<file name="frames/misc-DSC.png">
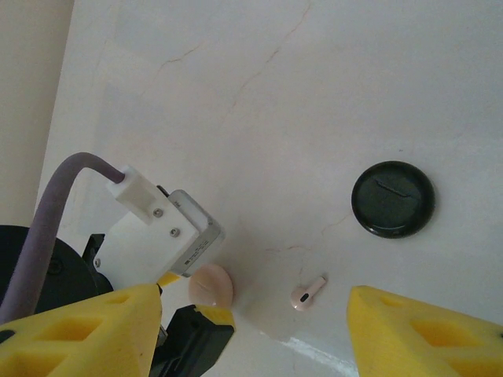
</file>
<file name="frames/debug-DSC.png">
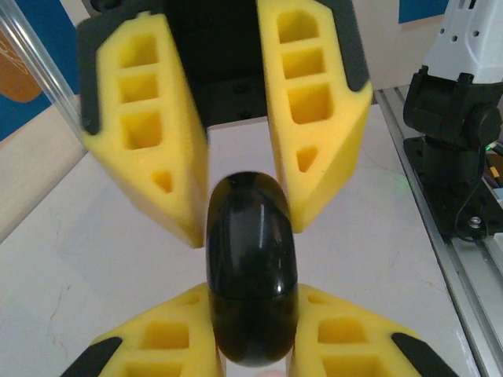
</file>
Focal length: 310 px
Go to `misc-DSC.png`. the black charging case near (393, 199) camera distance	19cm
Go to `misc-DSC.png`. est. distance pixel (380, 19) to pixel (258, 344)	27cm
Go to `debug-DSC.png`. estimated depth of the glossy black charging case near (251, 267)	6cm
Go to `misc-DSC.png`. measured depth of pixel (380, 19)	23cm
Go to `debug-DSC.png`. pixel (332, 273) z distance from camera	35cm
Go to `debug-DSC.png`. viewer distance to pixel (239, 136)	65cm
